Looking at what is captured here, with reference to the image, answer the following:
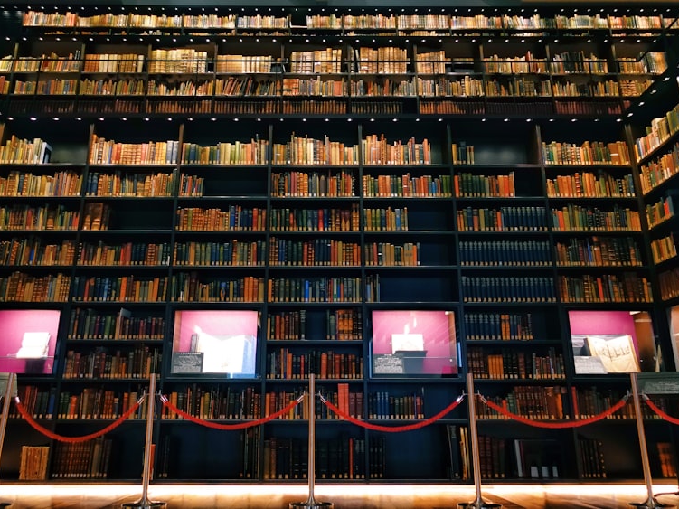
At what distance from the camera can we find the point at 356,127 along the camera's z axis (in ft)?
19.0

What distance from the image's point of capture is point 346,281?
5152 millimetres

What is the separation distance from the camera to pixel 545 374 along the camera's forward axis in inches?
197

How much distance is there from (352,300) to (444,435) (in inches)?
60.3

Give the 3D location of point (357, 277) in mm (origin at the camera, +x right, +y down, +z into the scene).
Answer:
(183, 235, 5356)

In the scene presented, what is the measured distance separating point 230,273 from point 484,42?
416 cm

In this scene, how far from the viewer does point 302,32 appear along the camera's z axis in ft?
20.9

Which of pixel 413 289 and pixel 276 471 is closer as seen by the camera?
pixel 276 471

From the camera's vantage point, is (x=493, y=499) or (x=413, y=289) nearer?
(x=493, y=499)

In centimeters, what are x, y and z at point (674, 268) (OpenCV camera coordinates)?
(325, 13, 511)

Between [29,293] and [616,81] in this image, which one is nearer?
[29,293]

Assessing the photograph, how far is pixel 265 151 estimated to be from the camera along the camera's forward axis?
5.57 m

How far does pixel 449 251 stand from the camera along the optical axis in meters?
5.55

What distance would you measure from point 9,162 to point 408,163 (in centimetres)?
430

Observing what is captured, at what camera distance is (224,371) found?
4.89 meters

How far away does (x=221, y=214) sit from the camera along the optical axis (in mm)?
5327

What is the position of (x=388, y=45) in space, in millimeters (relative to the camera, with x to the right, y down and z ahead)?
(594, -2568, 6331)

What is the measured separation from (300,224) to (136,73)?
2.68m

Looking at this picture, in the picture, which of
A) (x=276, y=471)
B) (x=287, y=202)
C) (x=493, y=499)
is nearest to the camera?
(x=493, y=499)

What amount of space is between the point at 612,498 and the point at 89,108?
636 centimetres

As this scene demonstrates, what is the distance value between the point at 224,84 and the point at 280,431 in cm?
392

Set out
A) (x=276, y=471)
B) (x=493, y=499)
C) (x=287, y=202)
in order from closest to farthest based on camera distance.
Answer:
1. (x=493, y=499)
2. (x=276, y=471)
3. (x=287, y=202)

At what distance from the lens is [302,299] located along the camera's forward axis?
511cm
